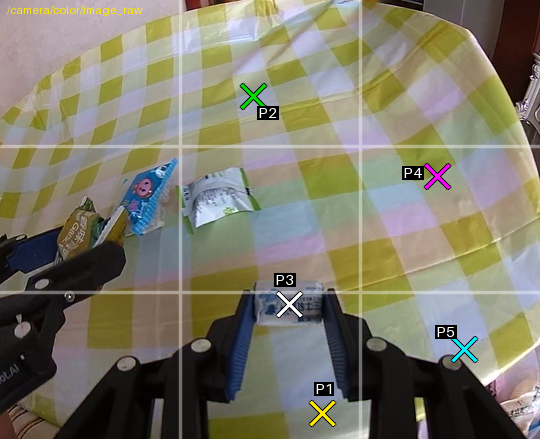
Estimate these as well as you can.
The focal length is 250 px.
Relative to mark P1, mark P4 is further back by 10 cm.
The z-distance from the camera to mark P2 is 35 cm.
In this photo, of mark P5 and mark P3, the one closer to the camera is mark P3.
